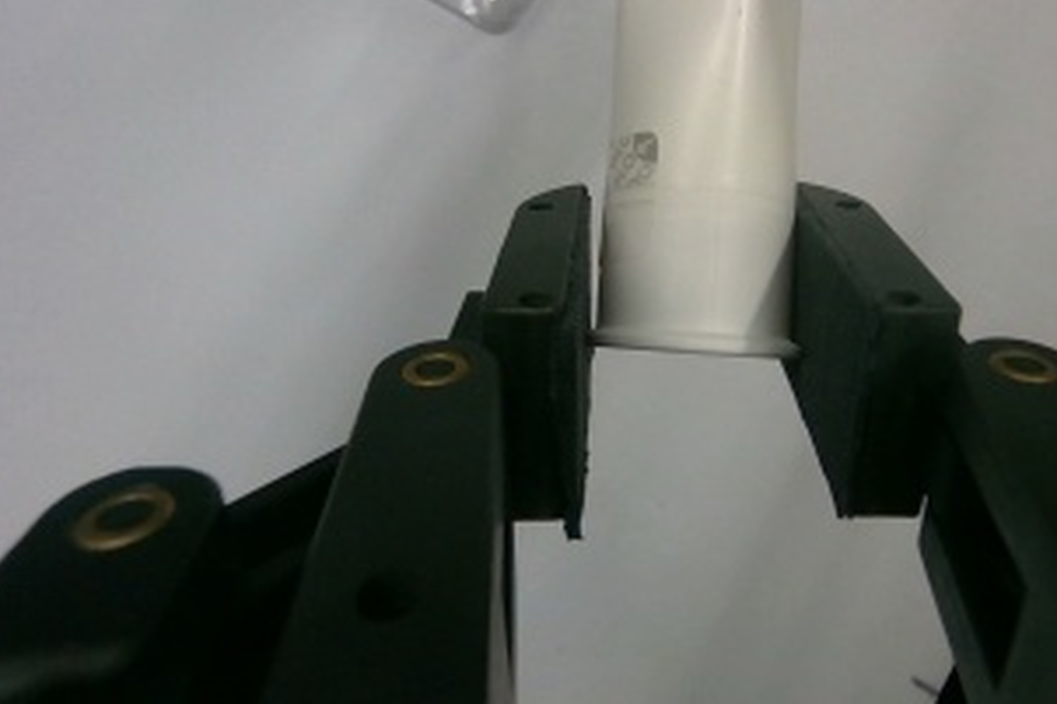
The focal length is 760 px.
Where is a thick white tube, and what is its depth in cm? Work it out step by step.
Location: (701, 180)
Edge pixels: (613, 105), (792, 110)
Size in pixels = √((792 − 613)² + (110 − 105)²) = 179 px
Physical size ≈ 2.0 cm
Distance from the camera = focal length × physical size ÷ size in pixels = 760 × 2.0 ÷ 179 = 8.5 cm
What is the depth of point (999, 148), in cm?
24.9
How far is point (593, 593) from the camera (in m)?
0.224
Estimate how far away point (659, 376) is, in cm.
23.6
